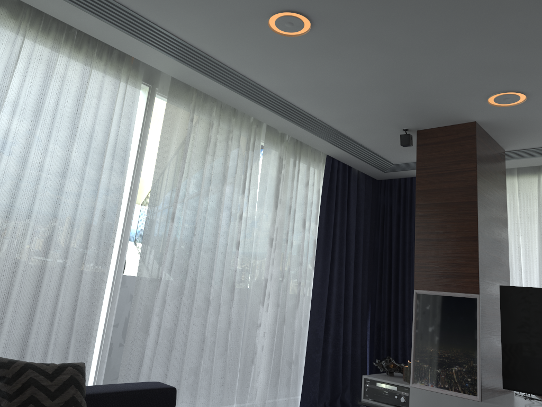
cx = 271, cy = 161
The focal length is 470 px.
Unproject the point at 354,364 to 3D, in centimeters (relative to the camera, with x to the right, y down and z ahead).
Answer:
(90, 218, 503)

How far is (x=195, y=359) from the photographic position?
3485 millimetres

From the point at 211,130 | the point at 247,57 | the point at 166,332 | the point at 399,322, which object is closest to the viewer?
the point at 247,57

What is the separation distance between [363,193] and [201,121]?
2466 mm

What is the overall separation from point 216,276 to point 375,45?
2.16 metres

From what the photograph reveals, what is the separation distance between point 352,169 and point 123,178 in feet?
9.54

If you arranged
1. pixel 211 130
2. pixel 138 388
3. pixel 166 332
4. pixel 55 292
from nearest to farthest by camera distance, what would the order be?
pixel 138 388 < pixel 55 292 < pixel 166 332 < pixel 211 130

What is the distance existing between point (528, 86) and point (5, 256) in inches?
135

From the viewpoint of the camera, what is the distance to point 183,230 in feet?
11.7

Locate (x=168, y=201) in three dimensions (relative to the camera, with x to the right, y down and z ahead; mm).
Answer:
(-760, 294, 3450)

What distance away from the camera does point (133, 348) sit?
124 inches

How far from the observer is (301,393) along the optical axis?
4.39 meters

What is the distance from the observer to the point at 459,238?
3.59 metres

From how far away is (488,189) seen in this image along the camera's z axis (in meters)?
3.81

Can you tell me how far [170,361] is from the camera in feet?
10.8

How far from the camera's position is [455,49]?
278 centimetres

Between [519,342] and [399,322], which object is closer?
[519,342]

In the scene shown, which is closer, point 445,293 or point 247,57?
point 247,57

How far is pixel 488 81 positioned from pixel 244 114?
1.99m

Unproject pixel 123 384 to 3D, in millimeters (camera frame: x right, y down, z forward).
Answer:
(-793, 1192, 2505)

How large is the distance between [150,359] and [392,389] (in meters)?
1.86

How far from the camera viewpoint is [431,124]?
392cm

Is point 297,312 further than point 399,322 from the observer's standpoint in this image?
No
